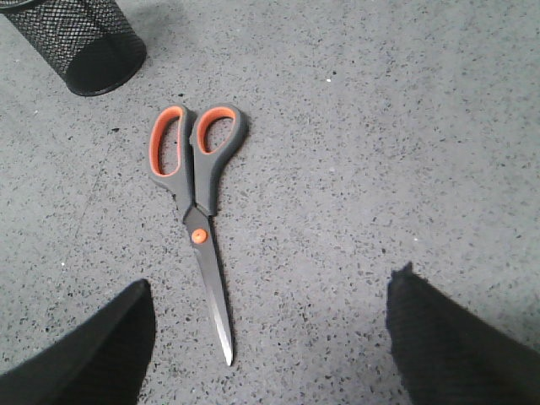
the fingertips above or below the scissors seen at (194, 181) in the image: below
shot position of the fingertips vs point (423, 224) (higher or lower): lower
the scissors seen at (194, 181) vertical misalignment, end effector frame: 24 millimetres down
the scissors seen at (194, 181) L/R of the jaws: left
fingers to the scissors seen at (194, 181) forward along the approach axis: 178 millimetres
